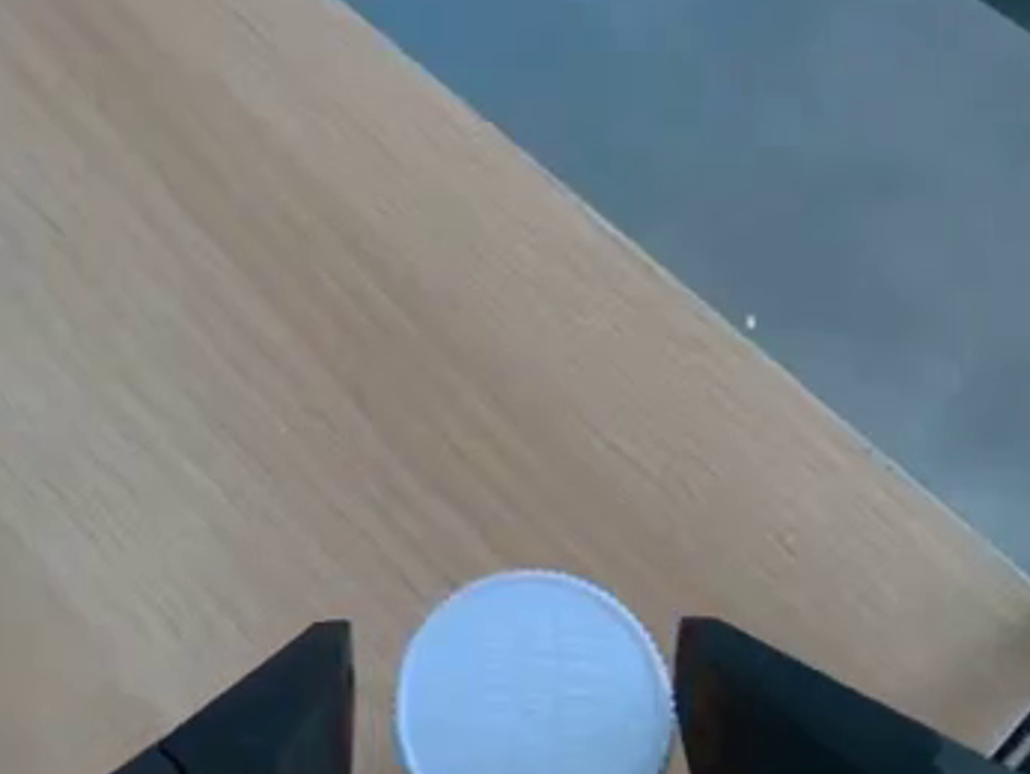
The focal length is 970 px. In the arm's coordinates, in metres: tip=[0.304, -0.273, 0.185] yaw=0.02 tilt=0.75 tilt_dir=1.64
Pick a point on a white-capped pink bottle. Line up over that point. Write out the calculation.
White-capped pink bottle: pixel (531, 709)
Where the gripper would land: (533, 654)
Gap right in the picture ≈ -0.001 m
Gap up in the picture ≈ -0.009 m
Picture right, in the arm's axes = (cos(yaw), sin(yaw)) = (cos(0.02), sin(0.02)) = (1.000, 0.020)
Picture up, in the arm's axes = (-sin(yaw), cos(yaw)) = (-0.020, 1.000)
Move = gap right · picture right + gap up · picture up = -0.001 · (1.000, 0.020) + (-0.009) · (-0.020, 1.000) = (-0.001, -0.009) m
New position = tip + move = (0.304, -0.273) + (-0.001, -0.009) = (0.303, -0.282) m
Distance to move = √((-0.001)² + (-0.009)²) = 0.009 m
Already lined up (within 0.02 m)? 0.009 < 0.02, so yes
